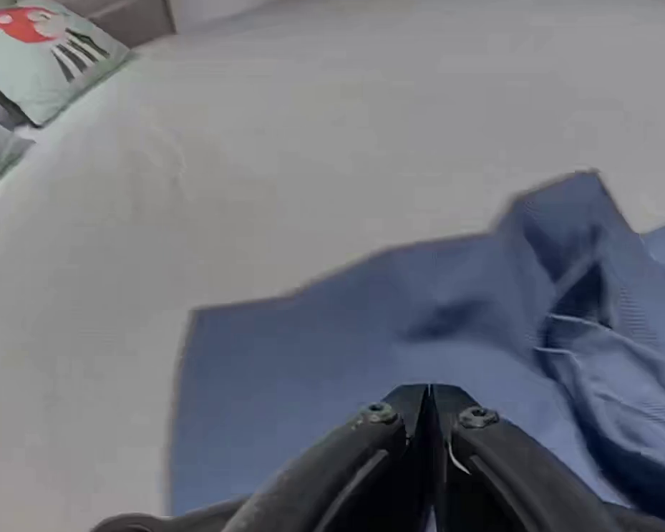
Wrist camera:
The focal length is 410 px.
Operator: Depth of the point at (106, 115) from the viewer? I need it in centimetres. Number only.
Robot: 56.6
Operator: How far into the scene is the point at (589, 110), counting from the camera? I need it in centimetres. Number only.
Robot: 24.7
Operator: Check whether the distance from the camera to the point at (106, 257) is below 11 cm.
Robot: no
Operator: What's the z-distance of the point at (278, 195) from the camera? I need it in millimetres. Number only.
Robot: 260
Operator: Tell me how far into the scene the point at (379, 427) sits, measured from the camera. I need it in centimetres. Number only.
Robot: 8.8
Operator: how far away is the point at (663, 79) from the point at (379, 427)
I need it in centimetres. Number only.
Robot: 39.6
